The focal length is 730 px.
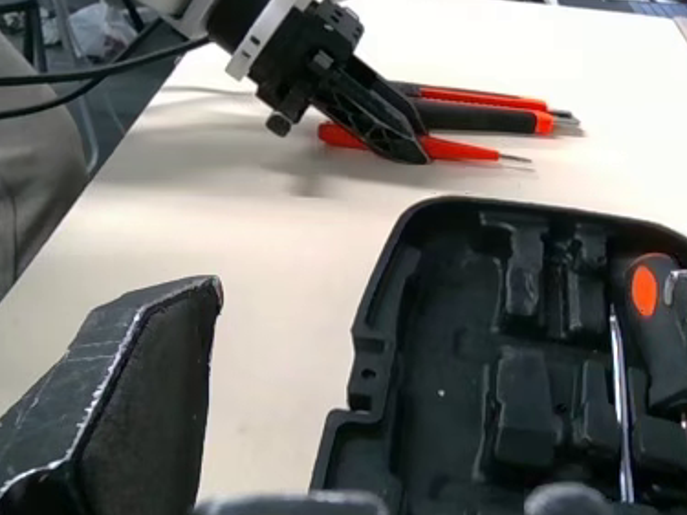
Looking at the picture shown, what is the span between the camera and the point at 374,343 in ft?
0.84

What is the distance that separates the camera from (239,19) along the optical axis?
377 mm

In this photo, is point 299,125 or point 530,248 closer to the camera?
point 530,248

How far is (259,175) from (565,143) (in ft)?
0.63

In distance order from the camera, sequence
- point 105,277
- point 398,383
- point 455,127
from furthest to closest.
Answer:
1. point 455,127
2. point 105,277
3. point 398,383

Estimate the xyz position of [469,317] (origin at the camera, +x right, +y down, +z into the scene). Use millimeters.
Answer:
(54, 26, 300)

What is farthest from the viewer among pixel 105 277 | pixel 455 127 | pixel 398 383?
pixel 455 127

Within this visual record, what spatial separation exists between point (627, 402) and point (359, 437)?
0.10 metres

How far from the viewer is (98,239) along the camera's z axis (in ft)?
1.16

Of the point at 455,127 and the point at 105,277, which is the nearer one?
the point at 105,277

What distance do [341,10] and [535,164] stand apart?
142 millimetres

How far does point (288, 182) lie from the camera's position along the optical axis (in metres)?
0.41

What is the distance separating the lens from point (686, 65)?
22.47 inches

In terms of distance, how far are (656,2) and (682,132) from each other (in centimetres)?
72.0

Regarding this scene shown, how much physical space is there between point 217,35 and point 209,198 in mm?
85

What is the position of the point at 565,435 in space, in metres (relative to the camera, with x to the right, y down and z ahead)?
(0.074, 0.059, 0.231)

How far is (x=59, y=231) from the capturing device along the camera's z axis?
353 millimetres

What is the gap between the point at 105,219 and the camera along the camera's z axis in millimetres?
366

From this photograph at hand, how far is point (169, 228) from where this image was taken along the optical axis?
1.197 ft

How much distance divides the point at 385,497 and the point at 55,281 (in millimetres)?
188

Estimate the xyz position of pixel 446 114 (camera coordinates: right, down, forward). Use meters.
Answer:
(0.062, -0.085, 0.428)

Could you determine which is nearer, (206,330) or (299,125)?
(206,330)

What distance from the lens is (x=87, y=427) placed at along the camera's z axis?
0.06 metres
